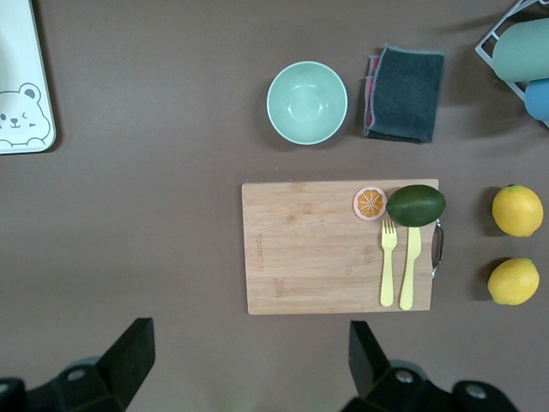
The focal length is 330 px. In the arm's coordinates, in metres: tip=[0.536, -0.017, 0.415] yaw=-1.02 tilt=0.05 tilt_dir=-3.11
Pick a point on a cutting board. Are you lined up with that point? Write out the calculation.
Cutting board: at (312, 248)
Where the gripper would land: (274, 204)
Offset right in the picture: about 0.065 m
Offset up in the picture: about -0.079 m
Picture right, in the arm's axes = (cos(yaw), sin(yaw)) = (cos(-1.02), sin(-1.02)) = (0.523, -0.852)
Picture up, in the arm's axes = (-sin(yaw), cos(yaw)) = (0.852, 0.523)
Move = offset right * picture right + offset up * picture up = 0.065 * (0.523, -0.852) + (-0.079) * (0.852, 0.523) = (-0.033, -0.097) m
Goal = tip + move = (0.536, -0.017) + (-0.033, -0.097) = (0.503, -0.114) m
Distance to move = sqrt((-0.033)^2 + (-0.097)^2) = 0.102 m
Lined up (within 0.02 m)? 0.102 >= 0.02, so no
